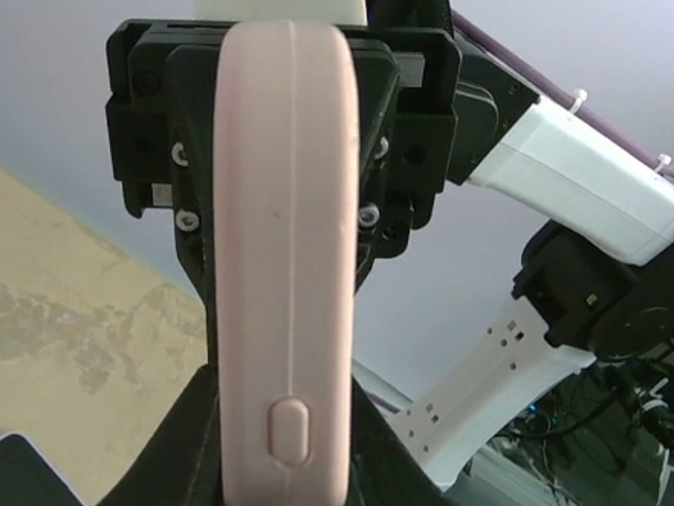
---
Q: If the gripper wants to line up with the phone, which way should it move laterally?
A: Left.
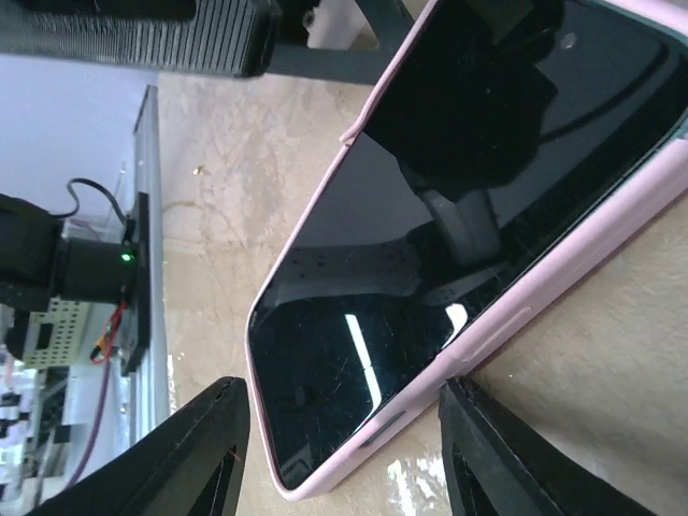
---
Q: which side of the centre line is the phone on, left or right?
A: Right.
